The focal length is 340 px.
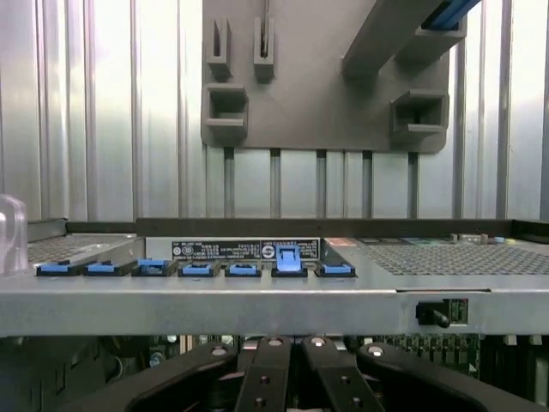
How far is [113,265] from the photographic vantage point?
0.481ft

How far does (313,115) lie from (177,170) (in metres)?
0.125

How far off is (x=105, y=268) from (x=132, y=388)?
7.6 centimetres

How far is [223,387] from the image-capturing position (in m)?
0.095

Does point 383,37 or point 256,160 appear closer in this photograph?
point 383,37

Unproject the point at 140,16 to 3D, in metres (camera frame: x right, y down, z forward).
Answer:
(-0.113, -0.163, 0.283)

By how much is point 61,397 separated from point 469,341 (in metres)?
0.292

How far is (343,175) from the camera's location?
0.293m

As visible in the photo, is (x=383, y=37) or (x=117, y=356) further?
(x=117, y=356)

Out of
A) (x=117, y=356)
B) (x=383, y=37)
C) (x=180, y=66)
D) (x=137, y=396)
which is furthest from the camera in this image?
(x=180, y=66)

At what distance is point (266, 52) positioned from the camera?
0.850 feet

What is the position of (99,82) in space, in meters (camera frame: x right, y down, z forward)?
(-0.147, -0.107, 0.282)

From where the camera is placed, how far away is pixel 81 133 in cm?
28.3

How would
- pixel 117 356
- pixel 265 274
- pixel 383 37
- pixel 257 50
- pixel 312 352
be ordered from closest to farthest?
pixel 312 352 < pixel 265 274 < pixel 383 37 < pixel 117 356 < pixel 257 50

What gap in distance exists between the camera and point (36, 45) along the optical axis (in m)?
0.279

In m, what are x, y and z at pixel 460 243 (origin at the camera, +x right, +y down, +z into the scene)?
(0.140, 0.025, 0.251)

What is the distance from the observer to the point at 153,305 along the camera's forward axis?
0.403 ft

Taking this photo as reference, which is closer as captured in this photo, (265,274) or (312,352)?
(312,352)

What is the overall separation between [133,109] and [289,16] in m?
0.153

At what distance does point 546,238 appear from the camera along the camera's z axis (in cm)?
24.5

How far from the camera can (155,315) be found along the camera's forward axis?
0.123m

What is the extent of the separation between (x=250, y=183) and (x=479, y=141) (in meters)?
0.204

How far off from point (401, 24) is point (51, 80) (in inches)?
10.81
